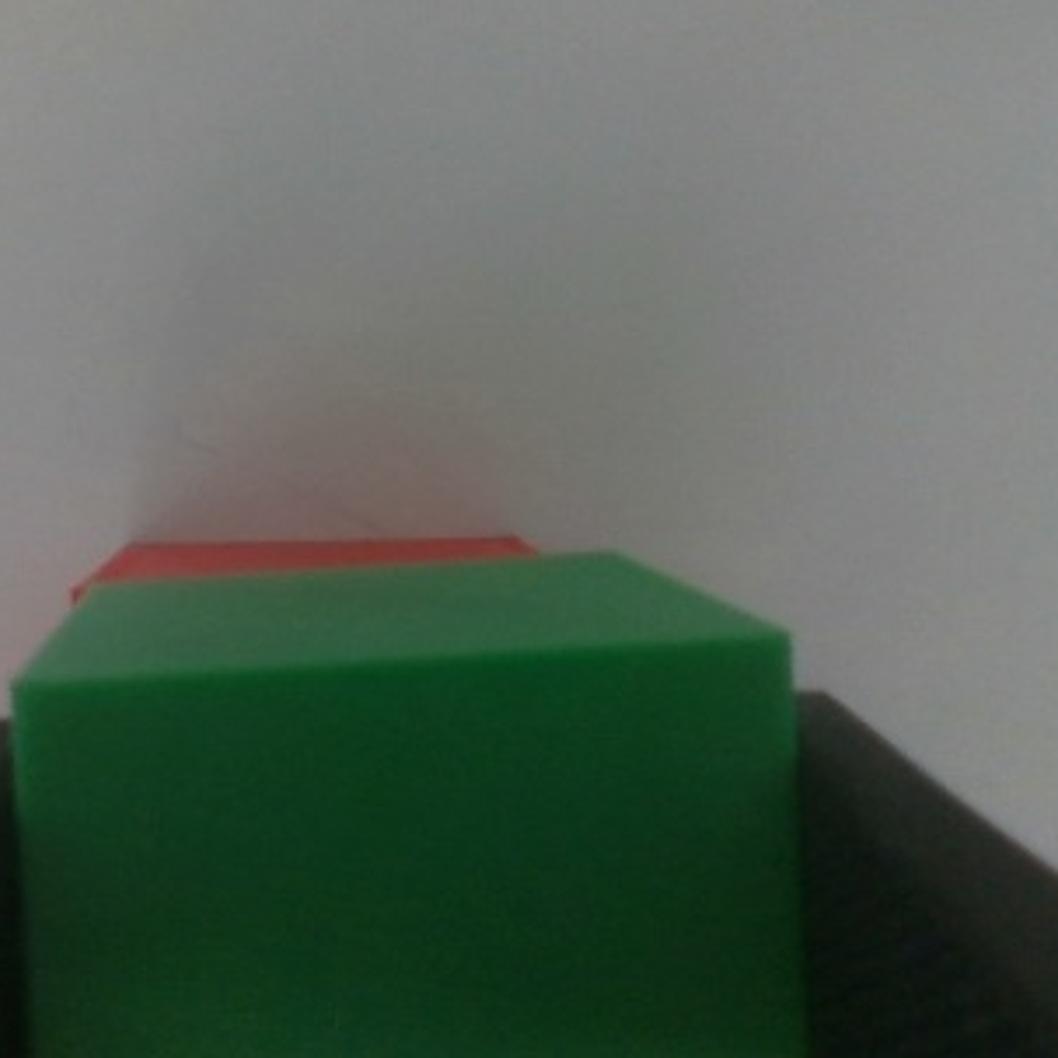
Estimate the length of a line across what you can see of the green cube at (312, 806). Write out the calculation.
Actual size ≈ 5.0 cm
Edges: (19, 806), (794, 806)
Size in pixels = 794 - 19 = 775 px
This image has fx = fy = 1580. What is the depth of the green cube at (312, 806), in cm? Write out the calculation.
Distance = focal length × actual size / size in pixels = 1580 × 5.0 / 775 = 10.2 cm
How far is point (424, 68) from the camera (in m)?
0.20
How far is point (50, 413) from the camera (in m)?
0.19
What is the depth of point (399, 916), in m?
0.10
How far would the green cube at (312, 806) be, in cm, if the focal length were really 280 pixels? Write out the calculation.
Distance = focal length × actual size / size in pixels = 280 × 5.0 / 775 = 1.8 cm
